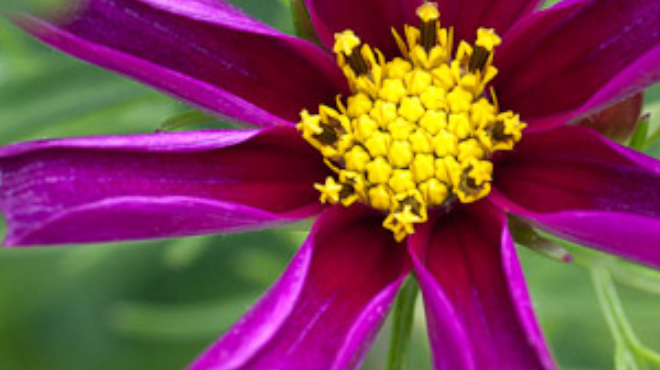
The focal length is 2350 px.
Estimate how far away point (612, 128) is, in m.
0.169
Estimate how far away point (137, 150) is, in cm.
15.8
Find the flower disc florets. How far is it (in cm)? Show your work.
Location: (412, 124)
Edges: (339, 203), (493, 34)
Size in the image = √((493 − 339)² + (203 − 34)²) = 229 px
Physical size ≈ 1.7 cm
Depth = focal length × physical size ÷ size in the image = 2350 × 1.7 ÷ 229 = 17.4 cm
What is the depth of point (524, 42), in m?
0.172
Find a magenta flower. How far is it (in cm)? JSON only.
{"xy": [421, 93], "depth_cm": 17.8}
